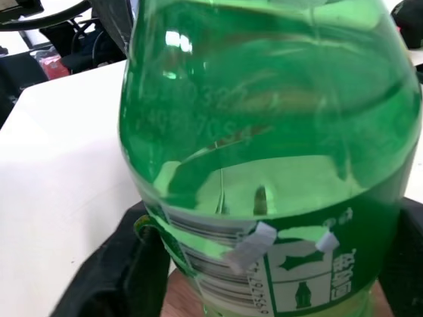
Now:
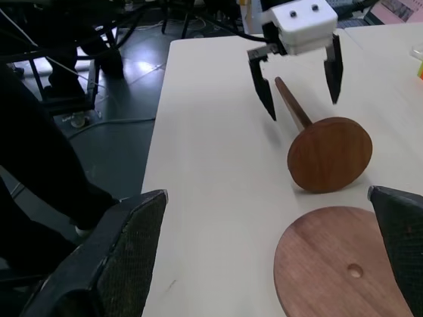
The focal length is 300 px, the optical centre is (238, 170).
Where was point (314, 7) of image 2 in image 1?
out of view
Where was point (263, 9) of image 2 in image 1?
out of view
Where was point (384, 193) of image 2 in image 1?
on the gripper
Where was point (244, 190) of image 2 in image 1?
hidden
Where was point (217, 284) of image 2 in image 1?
out of view
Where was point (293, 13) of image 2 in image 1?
out of view
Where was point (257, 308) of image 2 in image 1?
out of view
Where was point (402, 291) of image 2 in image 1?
on the gripper
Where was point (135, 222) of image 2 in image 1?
on the gripper
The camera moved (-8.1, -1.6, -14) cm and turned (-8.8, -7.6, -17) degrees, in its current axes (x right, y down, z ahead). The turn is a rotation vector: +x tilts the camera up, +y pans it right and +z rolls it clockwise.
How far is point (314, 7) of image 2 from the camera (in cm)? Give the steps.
Same point in image 1: out of view, so can't triangulate
Depth ≈ 24.6 cm
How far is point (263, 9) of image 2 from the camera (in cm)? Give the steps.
Same point in image 1: out of view, so can't triangulate
Depth ≈ 29.9 cm
